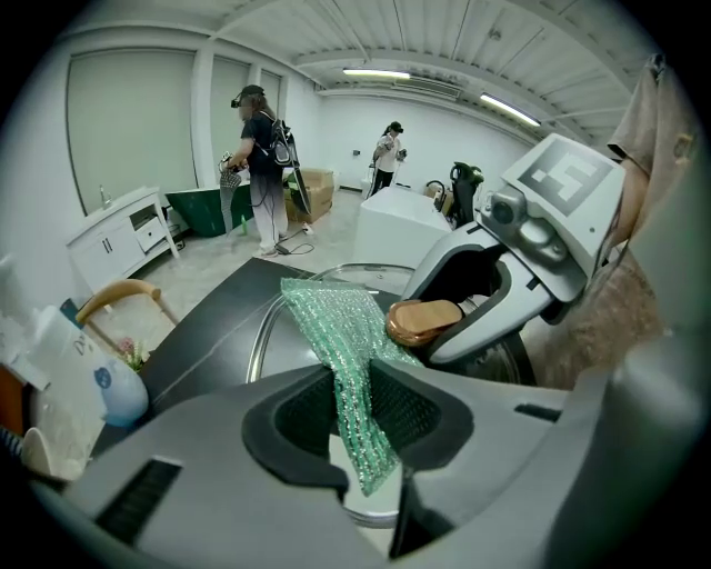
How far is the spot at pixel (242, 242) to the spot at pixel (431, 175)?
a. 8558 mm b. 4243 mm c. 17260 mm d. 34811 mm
b. 4243 mm

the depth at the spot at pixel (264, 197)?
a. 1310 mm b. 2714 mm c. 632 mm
a. 1310 mm

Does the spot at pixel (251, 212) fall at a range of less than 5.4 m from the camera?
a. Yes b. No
a. Yes

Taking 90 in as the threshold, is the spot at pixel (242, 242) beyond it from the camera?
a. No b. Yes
a. No

